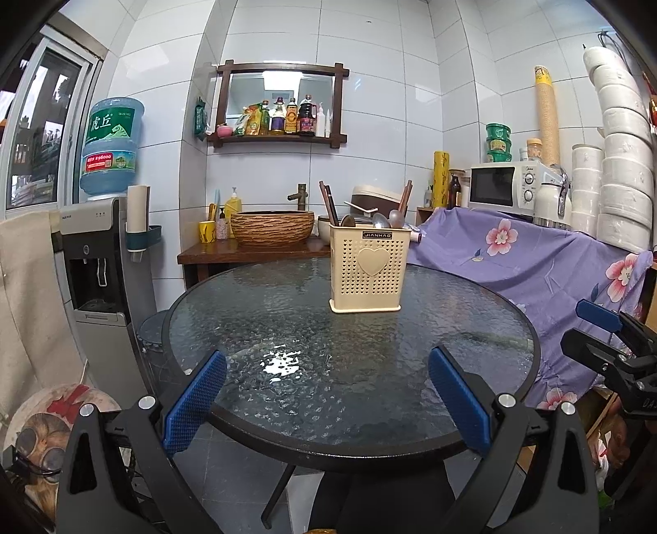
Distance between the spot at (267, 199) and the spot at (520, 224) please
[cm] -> 126.4 centimetres
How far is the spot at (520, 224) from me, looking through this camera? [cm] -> 75.5 centimetres
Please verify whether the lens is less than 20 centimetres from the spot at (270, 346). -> no
